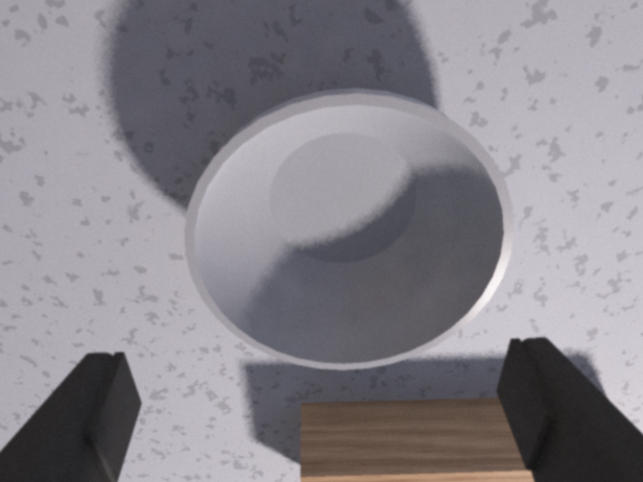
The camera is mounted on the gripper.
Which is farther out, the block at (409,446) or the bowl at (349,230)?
block

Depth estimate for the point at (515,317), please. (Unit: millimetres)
221

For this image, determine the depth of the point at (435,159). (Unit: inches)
6.6

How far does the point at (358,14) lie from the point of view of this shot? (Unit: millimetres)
153

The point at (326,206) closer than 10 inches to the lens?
yes

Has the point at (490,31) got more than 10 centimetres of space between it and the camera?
yes

